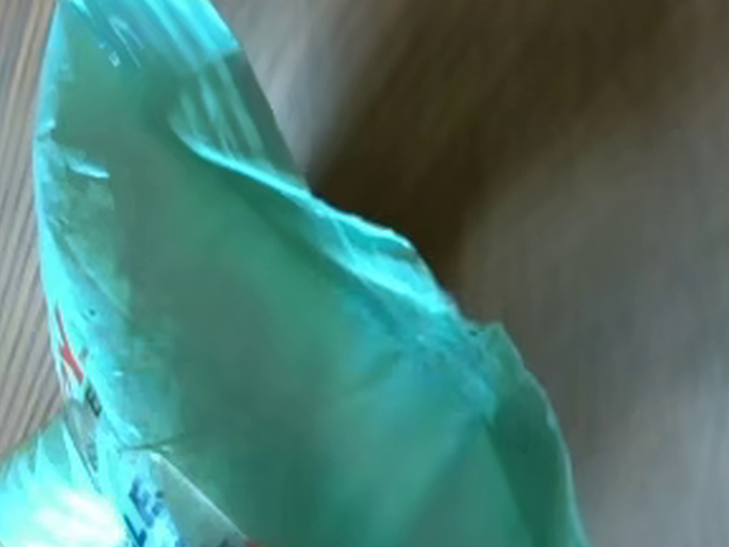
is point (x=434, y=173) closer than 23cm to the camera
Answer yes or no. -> Yes
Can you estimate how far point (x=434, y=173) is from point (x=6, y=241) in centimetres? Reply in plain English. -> That's roughly 9.6cm.
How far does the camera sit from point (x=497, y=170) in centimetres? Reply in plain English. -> Somewhere near 10.8cm.
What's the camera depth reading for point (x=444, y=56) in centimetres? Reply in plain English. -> Estimated at 10.3cm.
